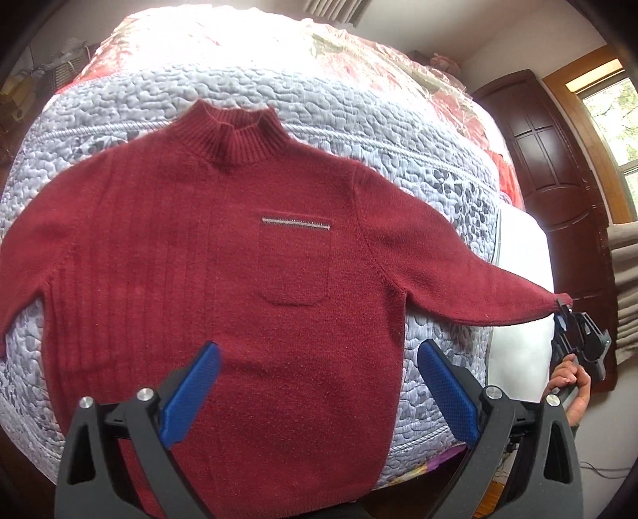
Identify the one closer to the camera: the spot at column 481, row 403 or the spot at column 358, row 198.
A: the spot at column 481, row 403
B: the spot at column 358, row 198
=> A
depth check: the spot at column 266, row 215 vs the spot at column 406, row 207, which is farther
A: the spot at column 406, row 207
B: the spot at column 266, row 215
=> A
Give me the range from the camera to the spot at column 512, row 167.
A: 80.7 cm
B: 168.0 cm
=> A
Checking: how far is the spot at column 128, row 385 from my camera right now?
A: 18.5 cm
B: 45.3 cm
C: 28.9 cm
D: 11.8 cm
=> A
